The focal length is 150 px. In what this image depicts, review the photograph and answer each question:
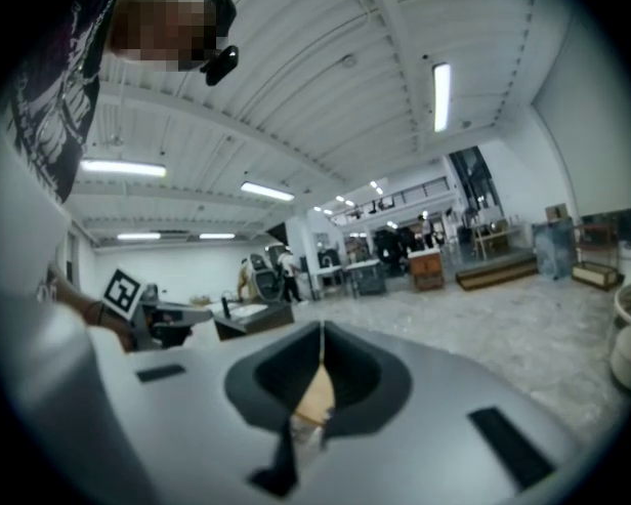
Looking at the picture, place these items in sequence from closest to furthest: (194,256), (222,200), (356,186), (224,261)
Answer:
(222,200), (356,186), (194,256), (224,261)

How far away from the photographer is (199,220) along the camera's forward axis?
13.044ft

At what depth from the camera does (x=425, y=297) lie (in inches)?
92.54

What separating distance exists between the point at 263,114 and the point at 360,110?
49.79 inches

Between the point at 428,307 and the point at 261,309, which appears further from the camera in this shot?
the point at 428,307

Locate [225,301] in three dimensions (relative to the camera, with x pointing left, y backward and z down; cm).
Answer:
(81.2, -126.0, 44.7)

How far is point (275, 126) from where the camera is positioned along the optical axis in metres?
1.67

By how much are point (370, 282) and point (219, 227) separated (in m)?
4.88

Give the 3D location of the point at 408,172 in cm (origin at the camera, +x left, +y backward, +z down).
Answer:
(-455.8, -631.4, -394.2)

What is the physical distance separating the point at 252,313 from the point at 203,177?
2596mm

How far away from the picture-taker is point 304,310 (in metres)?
3.51

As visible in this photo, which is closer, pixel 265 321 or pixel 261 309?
pixel 265 321

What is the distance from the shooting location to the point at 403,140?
7.423ft

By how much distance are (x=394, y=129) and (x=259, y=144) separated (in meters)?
2.19

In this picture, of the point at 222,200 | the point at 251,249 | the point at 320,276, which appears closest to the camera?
the point at 222,200

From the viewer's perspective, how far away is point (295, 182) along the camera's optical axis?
333.8 centimetres

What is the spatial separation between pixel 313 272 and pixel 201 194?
3.39m

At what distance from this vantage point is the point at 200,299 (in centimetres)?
441.1

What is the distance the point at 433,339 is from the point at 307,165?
10.027 feet

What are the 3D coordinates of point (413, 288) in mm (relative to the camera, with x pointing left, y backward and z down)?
(-2149, -2994, 807)

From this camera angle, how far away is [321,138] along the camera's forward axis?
6.822 feet

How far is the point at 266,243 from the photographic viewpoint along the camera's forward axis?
717.6 cm
